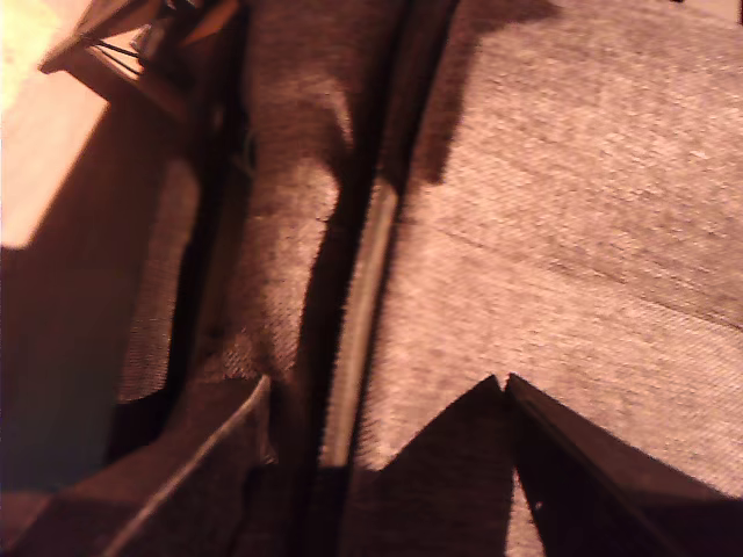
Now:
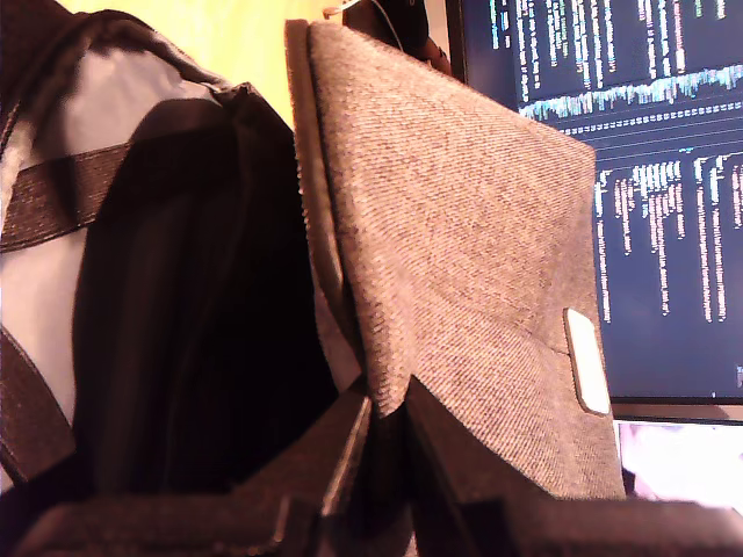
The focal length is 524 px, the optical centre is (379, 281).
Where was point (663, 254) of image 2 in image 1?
out of view
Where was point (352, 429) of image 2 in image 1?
on the gripper
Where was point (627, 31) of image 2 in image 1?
out of view
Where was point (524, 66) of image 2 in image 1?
out of view
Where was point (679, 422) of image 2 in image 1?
out of view
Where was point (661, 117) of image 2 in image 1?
out of view
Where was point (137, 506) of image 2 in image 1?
on the gripper
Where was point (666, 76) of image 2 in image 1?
out of view
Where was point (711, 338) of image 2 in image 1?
out of view
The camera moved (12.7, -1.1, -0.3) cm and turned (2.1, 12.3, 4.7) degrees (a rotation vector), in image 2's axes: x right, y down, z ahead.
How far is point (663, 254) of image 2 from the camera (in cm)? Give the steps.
In image 1: out of view, so can't triangulate
Depth ≈ 51.3 cm
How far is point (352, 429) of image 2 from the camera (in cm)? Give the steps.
In image 1: it moves with the camera, so can't triangulate
Depth ≈ 9.9 cm
